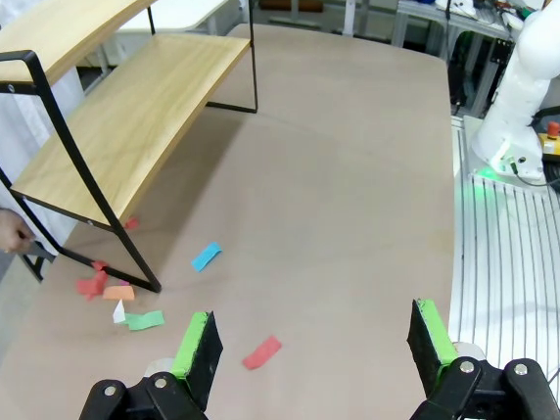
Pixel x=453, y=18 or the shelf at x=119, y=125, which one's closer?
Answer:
the shelf at x=119, y=125
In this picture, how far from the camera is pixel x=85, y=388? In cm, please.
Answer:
37.7 centimetres
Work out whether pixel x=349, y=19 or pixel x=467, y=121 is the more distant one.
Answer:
pixel x=349, y=19
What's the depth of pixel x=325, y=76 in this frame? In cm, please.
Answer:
77.0 centimetres
